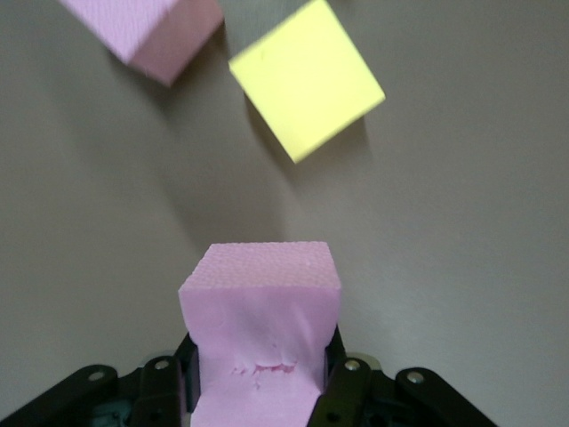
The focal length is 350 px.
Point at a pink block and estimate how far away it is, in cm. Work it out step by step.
Position in the image: (260, 302)
Edges: (190, 334), (332, 334)
Span in pixels = 332 - 190 = 142 px
Actual span ≈ 5.2 cm
Depth = focal length · actual span / span in pixels = 350 · 5.2 / 142 = 12.8 cm
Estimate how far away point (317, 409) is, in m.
0.087
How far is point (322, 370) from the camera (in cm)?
12.9
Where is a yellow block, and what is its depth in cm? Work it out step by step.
Position in the image: (305, 76)
Edges: (273, 29), (342, 128)
Span in pixels = √((342 - 273)² + (128 - 29)²) = 121 px
Actual span ≈ 6.2 cm
Depth = focal length · actual span / span in pixels = 350 · 6.2 / 121 = 17.9 cm
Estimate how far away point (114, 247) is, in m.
0.258
